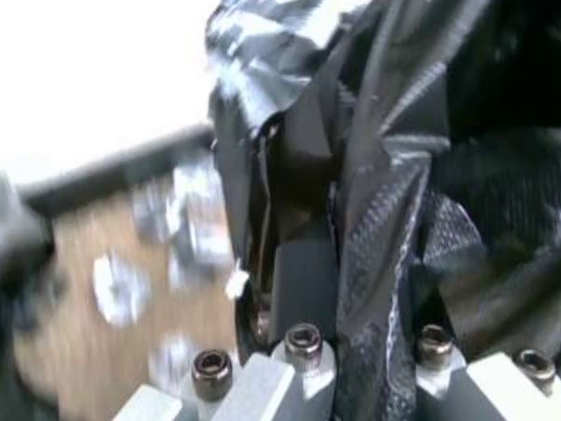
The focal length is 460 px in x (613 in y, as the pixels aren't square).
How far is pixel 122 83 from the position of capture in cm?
47.1

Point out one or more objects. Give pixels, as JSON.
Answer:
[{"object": "trash bag", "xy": [374, 276]}]

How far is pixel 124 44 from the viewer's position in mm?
444

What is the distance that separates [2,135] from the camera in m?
0.446

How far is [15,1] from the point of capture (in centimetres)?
37.7

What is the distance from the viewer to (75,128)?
0.479 metres

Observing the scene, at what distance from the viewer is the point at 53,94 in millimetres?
445

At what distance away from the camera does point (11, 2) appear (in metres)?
0.377

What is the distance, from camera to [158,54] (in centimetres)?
46.8
